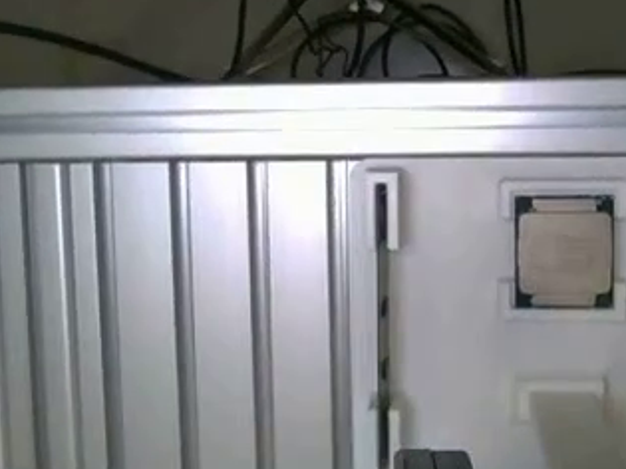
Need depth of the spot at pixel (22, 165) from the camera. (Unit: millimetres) about 408 millimetres
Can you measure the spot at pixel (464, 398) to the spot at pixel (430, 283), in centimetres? about 6 centimetres
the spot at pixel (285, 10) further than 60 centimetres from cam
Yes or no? yes
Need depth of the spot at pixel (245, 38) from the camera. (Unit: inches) about 48 inches
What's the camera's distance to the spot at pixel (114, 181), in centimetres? about 40 centimetres
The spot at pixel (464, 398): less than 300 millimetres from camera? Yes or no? no
